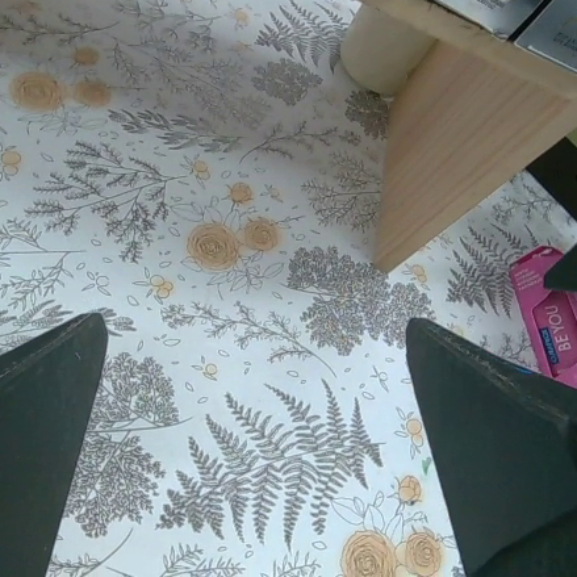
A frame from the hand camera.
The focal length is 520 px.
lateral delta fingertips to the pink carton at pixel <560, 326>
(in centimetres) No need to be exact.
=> 25 cm to the right
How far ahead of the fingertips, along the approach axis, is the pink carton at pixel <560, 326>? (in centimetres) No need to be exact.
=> 16 cm
